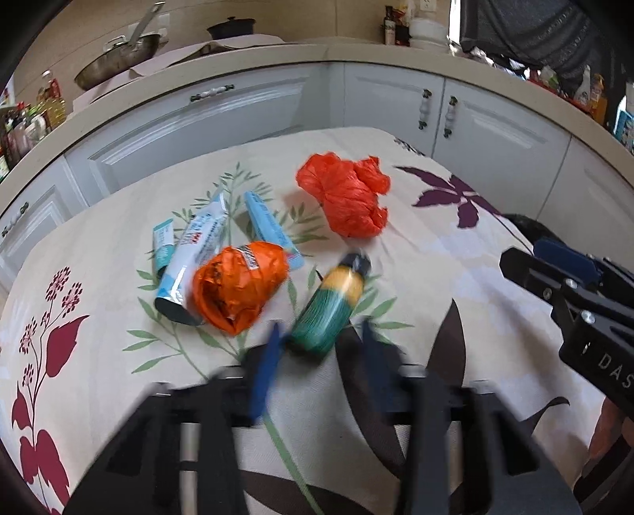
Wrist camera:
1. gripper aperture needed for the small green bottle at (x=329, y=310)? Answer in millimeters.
22mm
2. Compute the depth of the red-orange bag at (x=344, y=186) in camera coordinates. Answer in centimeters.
16.0cm
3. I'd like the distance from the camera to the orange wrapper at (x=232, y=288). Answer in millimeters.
113mm
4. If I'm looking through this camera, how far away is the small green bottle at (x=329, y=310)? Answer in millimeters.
118mm
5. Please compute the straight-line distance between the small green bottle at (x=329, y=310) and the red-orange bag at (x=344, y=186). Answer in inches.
3.4in
